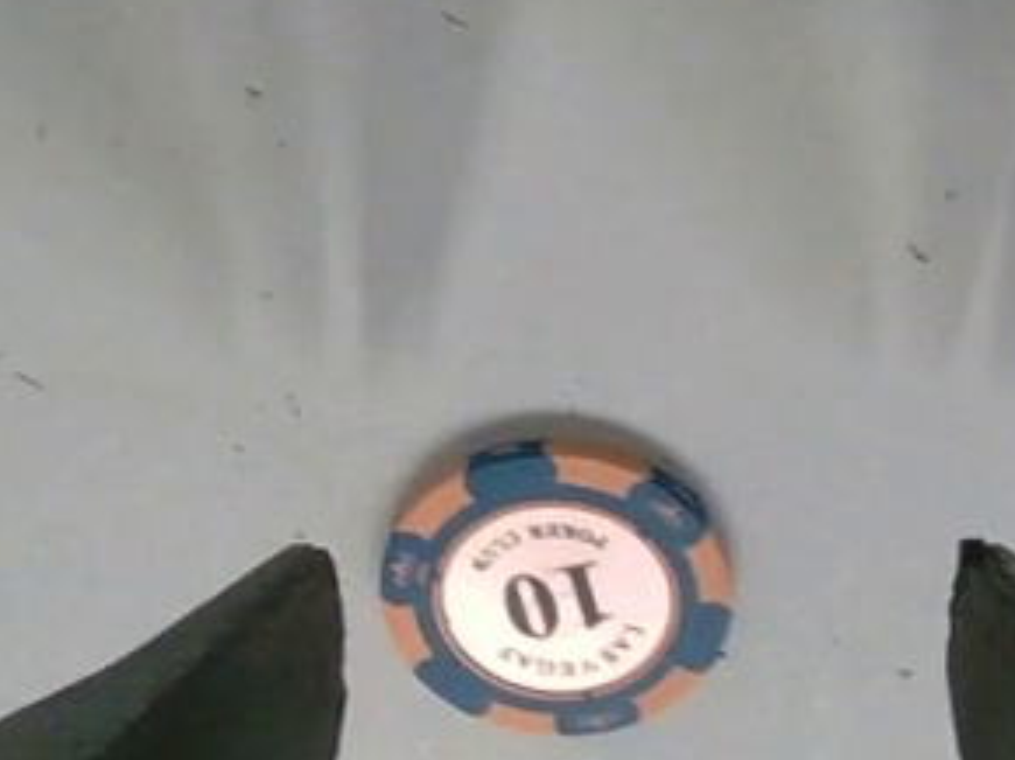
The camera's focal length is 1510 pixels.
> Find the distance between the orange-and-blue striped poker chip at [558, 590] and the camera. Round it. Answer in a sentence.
The orange-and-blue striped poker chip at [558, 590] appears at a camera distance of 17 cm.
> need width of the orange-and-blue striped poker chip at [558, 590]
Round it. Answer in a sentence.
The width of the orange-and-blue striped poker chip at [558, 590] is 4 cm.
